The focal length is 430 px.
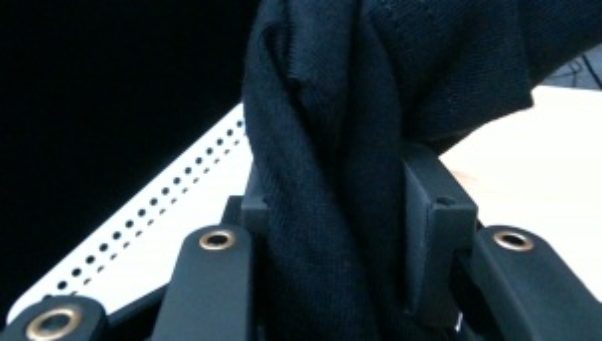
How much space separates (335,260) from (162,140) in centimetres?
115.6

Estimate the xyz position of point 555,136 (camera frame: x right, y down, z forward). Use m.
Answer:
(0.215, -0.029, 0.367)

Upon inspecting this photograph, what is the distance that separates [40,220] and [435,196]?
3.776 ft

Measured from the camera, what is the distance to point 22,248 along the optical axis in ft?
3.34

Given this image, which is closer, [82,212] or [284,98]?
[284,98]

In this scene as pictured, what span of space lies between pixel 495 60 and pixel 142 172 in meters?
1.16

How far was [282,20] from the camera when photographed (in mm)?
79

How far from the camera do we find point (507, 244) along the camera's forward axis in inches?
2.75

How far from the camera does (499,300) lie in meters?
0.06

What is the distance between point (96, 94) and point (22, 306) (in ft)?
2.51

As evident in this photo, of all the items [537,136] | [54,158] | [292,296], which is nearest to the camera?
[292,296]

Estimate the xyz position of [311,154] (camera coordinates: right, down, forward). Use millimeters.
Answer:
(2, -3, 74)

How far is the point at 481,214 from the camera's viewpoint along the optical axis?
342 millimetres

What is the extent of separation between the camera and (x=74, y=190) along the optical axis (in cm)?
105.3

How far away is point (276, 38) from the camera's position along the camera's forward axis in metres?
0.08

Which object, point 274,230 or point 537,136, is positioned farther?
point 537,136

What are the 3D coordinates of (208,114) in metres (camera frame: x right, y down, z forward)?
(-0.264, -0.160, 1.228)

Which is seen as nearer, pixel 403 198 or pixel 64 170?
pixel 403 198

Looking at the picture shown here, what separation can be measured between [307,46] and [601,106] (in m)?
0.39

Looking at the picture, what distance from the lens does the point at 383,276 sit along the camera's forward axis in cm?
8.3

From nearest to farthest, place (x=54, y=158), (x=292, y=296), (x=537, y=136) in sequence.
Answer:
(x=292, y=296)
(x=537, y=136)
(x=54, y=158)

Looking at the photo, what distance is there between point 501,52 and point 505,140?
0.33 m

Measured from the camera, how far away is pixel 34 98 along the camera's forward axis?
0.94 m
